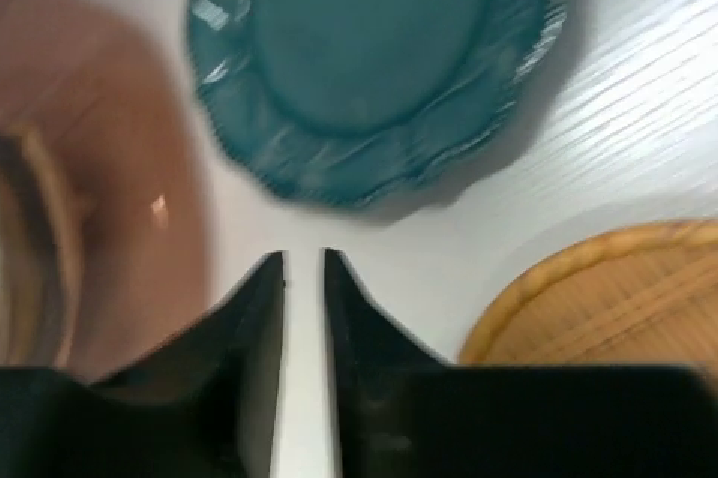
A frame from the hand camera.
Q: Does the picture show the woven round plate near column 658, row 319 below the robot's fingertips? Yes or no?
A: Yes.
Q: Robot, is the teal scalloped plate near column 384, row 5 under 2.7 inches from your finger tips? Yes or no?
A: no
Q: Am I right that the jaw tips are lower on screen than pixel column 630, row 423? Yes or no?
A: No.
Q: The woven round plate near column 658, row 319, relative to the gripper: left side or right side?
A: Right, I think.
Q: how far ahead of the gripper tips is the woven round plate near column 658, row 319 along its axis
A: 11 millimetres forward.
